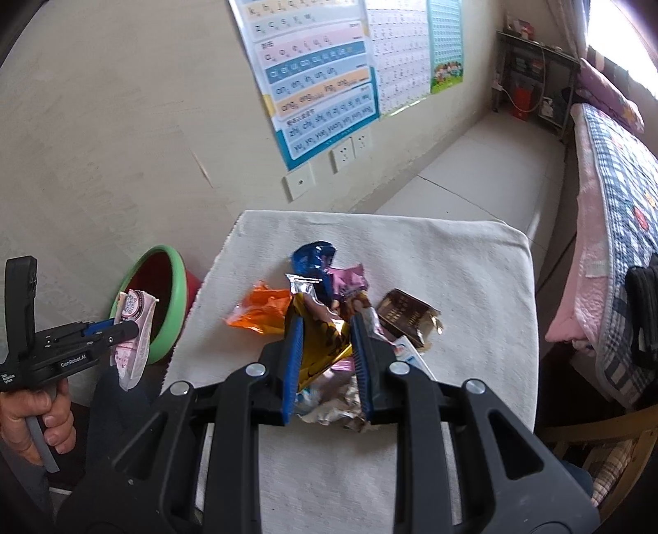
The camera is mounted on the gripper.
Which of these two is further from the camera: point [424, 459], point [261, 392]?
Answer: I think point [261, 392].
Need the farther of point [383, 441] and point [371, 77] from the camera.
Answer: Probably point [371, 77].
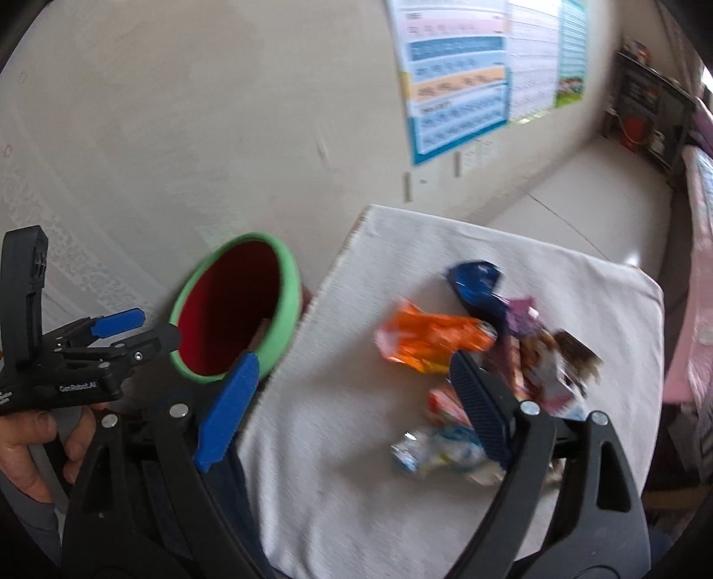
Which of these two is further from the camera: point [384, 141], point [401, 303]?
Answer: I think point [384, 141].
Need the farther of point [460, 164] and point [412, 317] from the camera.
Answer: Probably point [460, 164].
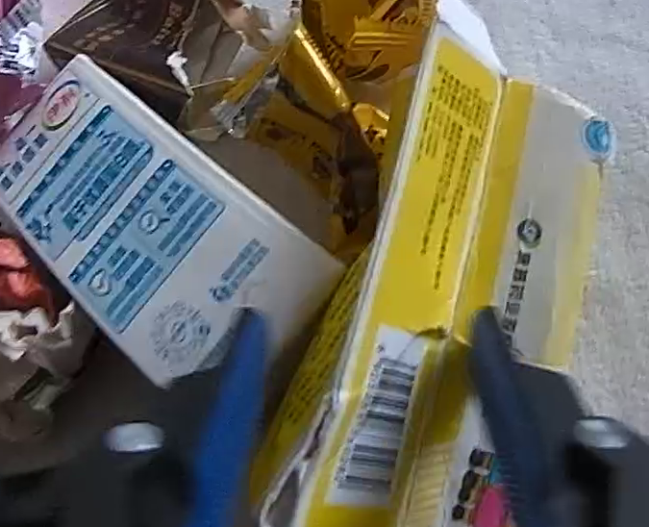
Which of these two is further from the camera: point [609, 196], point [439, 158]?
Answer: I think point [609, 196].
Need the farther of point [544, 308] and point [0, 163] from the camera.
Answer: Probably point [0, 163].
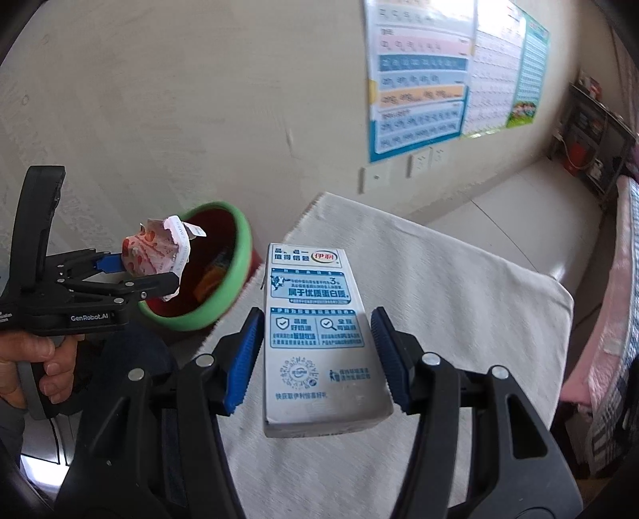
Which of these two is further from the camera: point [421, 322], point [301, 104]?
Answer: I think point [301, 104].
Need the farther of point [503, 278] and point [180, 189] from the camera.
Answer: Probably point [180, 189].
